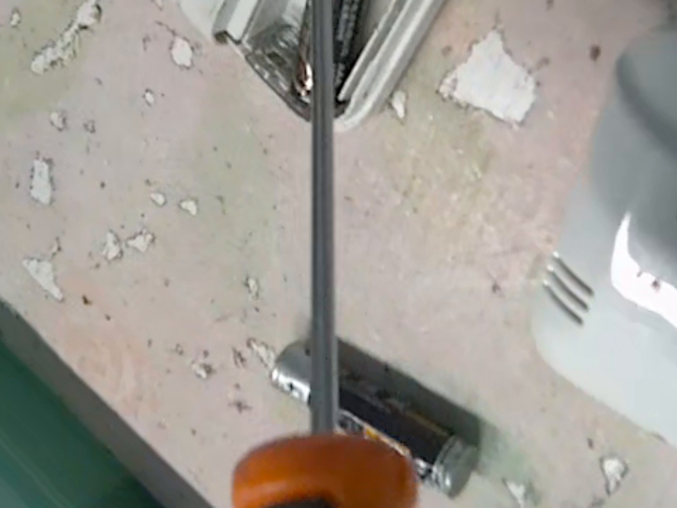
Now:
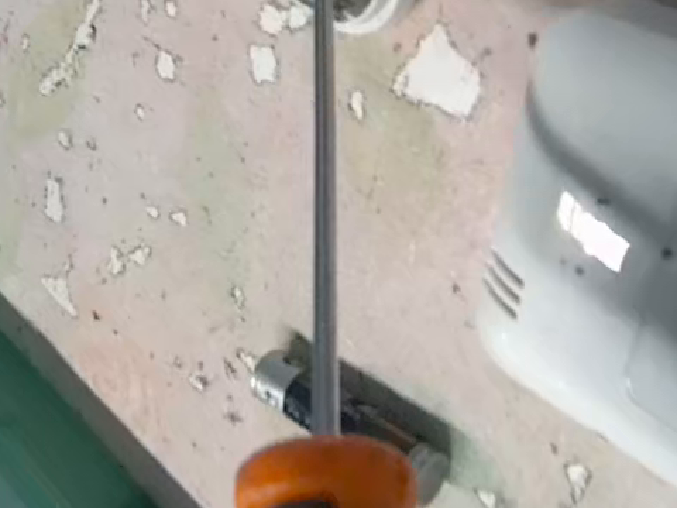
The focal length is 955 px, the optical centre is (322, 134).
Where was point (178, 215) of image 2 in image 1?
[188, 202]
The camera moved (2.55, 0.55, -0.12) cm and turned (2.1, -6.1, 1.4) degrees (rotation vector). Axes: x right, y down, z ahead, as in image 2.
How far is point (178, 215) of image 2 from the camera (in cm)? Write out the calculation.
In image 1: (188, 202)
Lens distortion: small
Corrected for the turn = (188, 202) rotated by (-2.1, 6.1, -1.4) degrees = (292, 239)
Disparity in x = 292 - 178 = 114 px
Pixels from centre = 292 - 322 = -30 px
Depth = (focal length * move right - pixels from centre * move ahead) / disparity = (955 * 2.55 - (-30) * (-0.12)) / 114 = (2435.25 - 3.6) / 114 = 2431.65 / 114 = 21.3 cm
